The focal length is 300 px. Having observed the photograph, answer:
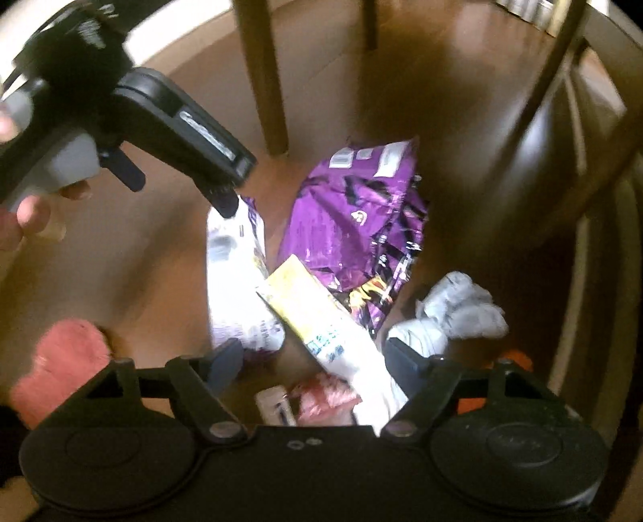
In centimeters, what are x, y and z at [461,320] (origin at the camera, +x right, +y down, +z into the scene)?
(12.6, 4.2, 23.9)

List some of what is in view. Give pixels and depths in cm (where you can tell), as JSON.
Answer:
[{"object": "chair legs", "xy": [265, 80], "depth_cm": 29.3}, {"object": "crumpled white tissue", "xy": [458, 313], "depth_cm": 24.3}, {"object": "yellow-and-white wrapper", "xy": [318, 313]}]

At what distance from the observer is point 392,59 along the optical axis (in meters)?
0.469

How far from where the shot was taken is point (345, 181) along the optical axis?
0.976 ft

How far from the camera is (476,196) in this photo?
13.32 inches

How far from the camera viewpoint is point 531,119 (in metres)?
0.397

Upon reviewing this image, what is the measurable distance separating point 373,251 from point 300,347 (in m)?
0.117

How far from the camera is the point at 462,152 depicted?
1.205ft

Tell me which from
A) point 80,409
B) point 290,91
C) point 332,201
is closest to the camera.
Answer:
point 80,409

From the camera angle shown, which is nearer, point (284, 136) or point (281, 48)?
point (284, 136)

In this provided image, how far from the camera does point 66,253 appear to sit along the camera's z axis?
1.179 feet

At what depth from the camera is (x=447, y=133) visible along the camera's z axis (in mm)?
382

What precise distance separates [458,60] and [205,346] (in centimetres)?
70.4

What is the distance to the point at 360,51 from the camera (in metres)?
0.486

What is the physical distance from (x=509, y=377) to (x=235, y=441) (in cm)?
7.9

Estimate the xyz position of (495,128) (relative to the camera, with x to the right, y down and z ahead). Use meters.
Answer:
(0.292, -0.239, 0.386)

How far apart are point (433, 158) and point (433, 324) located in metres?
0.241

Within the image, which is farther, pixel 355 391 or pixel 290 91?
pixel 290 91
